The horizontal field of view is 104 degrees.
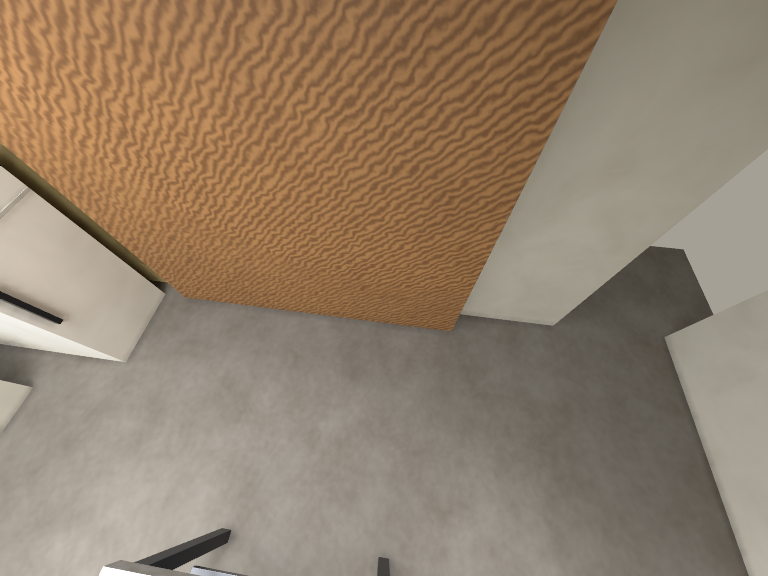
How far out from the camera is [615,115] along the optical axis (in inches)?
40.33

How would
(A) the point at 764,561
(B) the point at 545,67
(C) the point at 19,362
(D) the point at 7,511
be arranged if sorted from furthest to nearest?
(C) the point at 19,362, (D) the point at 7,511, (A) the point at 764,561, (B) the point at 545,67

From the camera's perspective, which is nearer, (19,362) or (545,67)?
(545,67)

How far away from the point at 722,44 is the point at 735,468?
2.26 m

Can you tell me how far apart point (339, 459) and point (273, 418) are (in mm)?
526

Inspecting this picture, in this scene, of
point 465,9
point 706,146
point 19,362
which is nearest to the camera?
point 465,9

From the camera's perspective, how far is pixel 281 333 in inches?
92.69

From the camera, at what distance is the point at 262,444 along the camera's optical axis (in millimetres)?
1962

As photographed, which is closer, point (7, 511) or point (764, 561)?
point (764, 561)

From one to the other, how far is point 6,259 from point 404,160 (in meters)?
2.04

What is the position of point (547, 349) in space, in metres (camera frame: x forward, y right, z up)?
(2.285, 1.245, -0.468)

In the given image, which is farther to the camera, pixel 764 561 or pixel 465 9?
pixel 764 561

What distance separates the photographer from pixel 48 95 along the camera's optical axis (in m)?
1.08

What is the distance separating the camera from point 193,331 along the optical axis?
2364 mm

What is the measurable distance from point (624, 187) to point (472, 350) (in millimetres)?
1403

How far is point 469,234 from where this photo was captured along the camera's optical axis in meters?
1.39

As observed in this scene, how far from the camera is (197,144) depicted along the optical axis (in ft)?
3.84

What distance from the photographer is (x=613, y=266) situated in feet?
5.52

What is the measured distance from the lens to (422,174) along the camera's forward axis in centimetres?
114.6

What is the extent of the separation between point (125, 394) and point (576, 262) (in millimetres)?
3082

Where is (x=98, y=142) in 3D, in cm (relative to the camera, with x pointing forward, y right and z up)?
(123.1, -117.1, 59.7)

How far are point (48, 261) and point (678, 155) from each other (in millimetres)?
3046

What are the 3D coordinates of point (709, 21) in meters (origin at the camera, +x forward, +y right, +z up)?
(0.799, 0.866, 0.709)
